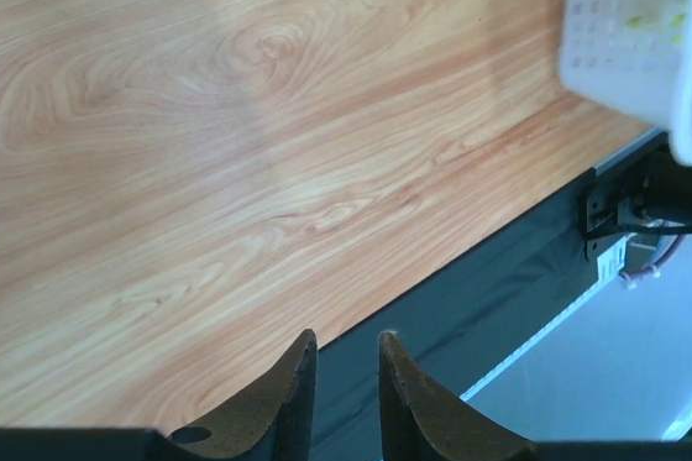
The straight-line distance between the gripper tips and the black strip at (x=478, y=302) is 23.8 cm.
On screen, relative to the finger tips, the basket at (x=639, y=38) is higher.
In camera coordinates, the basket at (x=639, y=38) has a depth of 26.6 cm.
